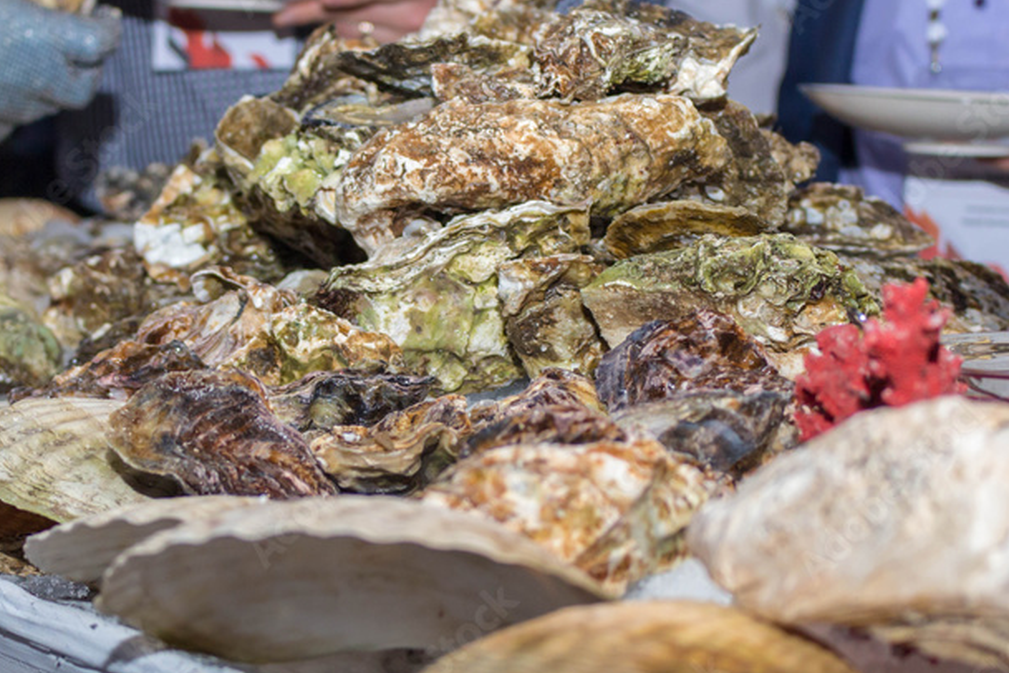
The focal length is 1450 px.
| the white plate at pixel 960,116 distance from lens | 81 cm |
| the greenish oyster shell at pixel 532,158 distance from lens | 53 cm |
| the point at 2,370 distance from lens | 64 cm |
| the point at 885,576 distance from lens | 32 cm |
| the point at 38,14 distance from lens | 91 cm |
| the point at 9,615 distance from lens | 41 cm |
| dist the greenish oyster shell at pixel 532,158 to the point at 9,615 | 25 cm |
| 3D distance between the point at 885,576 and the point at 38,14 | 76 cm |
